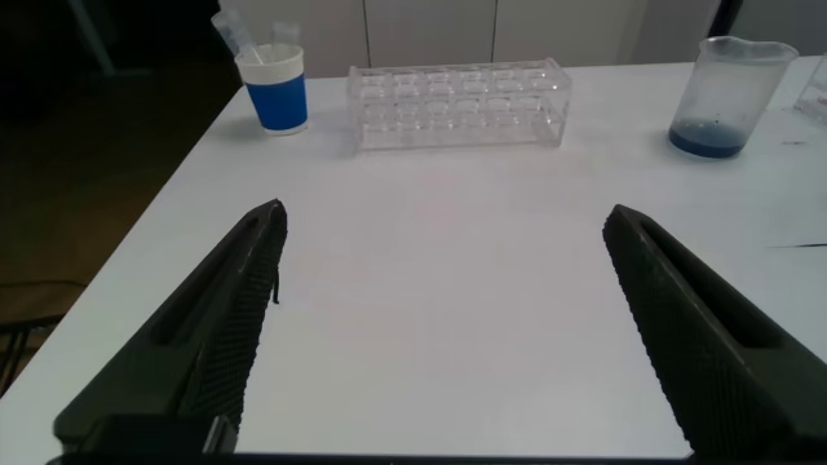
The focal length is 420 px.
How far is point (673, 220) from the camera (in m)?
0.370
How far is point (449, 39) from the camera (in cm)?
128.8
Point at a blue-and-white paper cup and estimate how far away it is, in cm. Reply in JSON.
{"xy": [274, 78], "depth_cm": 46.9}
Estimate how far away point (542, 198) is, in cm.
40.1
